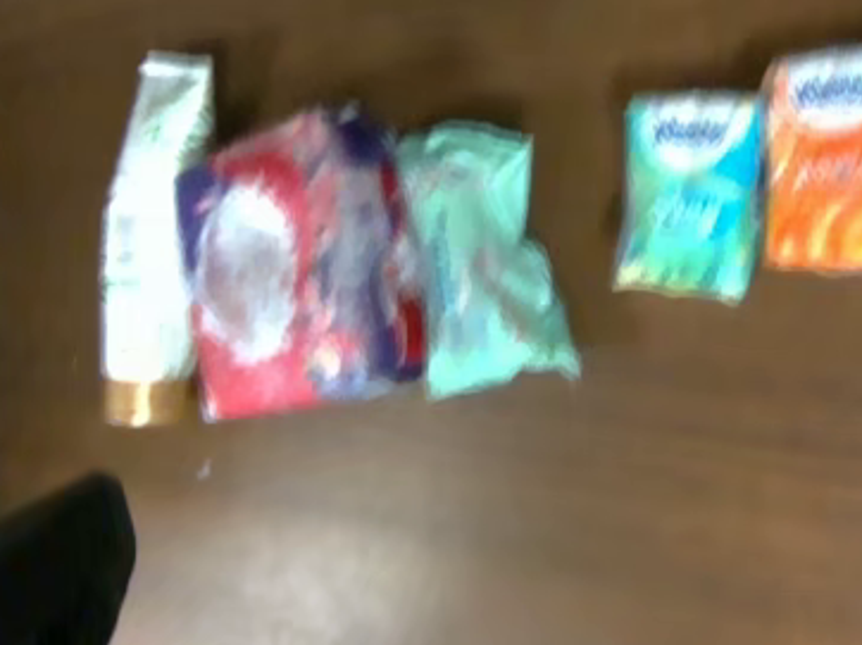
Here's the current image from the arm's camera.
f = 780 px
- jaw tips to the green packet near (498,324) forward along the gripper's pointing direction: 21.8 cm
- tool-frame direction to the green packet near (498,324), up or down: down
